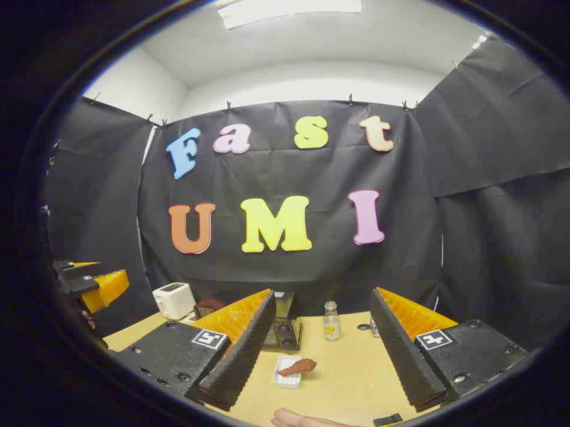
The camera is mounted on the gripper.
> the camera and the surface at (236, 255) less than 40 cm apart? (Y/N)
N.
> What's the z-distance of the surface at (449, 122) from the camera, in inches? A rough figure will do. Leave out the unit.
24
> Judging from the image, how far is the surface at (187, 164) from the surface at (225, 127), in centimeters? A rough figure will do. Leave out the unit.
35
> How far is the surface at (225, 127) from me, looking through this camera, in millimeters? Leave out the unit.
1085
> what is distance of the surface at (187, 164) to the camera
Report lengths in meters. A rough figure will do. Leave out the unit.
1.06
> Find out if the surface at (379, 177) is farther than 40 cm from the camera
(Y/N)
Y.
